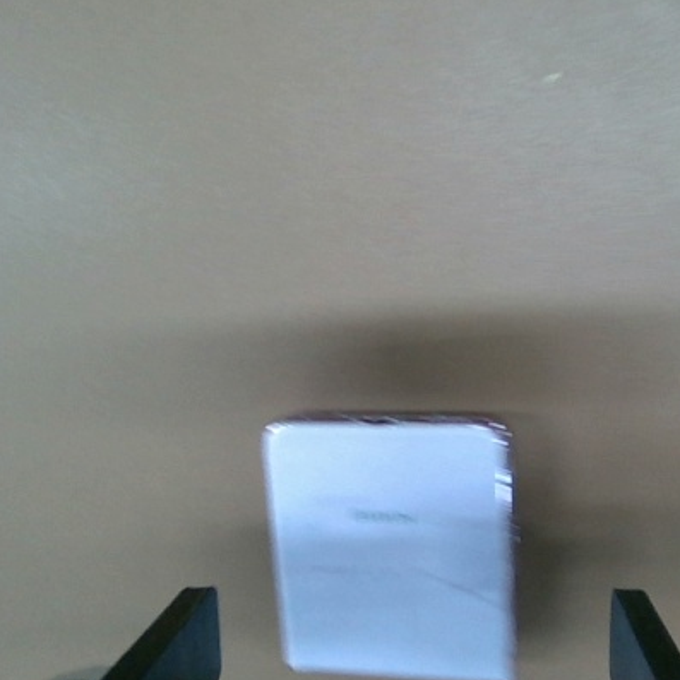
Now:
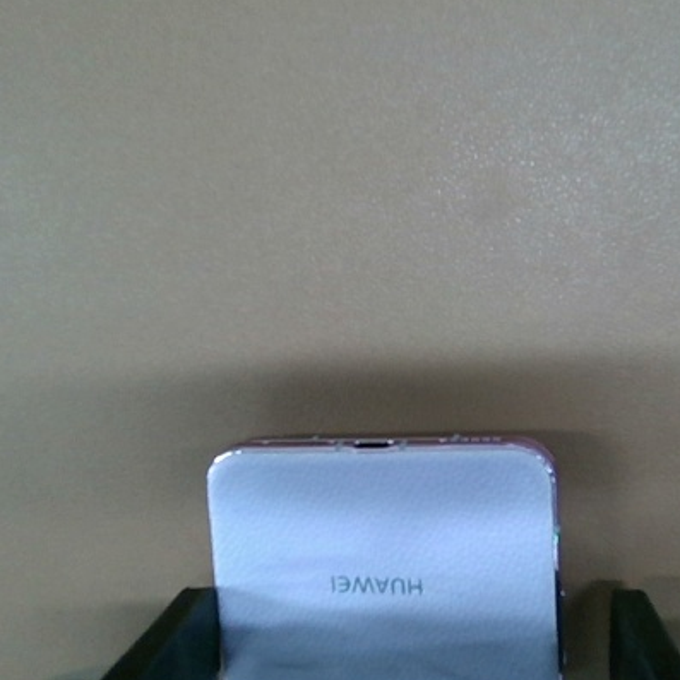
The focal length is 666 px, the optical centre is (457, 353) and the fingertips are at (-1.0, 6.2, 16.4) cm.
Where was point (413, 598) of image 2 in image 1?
[408, 526]
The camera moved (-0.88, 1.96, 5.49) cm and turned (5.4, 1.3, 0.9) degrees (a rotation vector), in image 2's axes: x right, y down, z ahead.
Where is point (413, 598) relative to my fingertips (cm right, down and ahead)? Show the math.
Same point in image 1: (408, 526)
Lens distortion: small
With the camera's turn undone = (408, 526) rotated by (-5.4, -1.3, -0.9) degrees = (394, 596)
Parallax in x = 394 - 413 = -19 px
Pixels from centre = 394 - 457 = -63 px
Depth = (focal length * move right - pixels from centre * move ahead) / parallax = (666 * (-0.88) - (-63) * 5.49) / (-19) = (-586.08 - (-345.87)) / (-19) = -240.21 / (-19) = 12.6 cm
Right of the camera = (x - centre x) * depth / focal length = (413 - 457) * 12.6 / 666 = -0.8 cm
Down from the camera = (y - centre y) * depth / focal length = (598 - 353) * 12.6 / 666 = 4.6 cm
Offset = (right, down, depth) - fingertips = (-0.8, 4.6, 12.6) - (-1.0, 6.2, 16.4) = (0.2, -1.6, -3.8) cm
Is that point where the fingertips would close? no
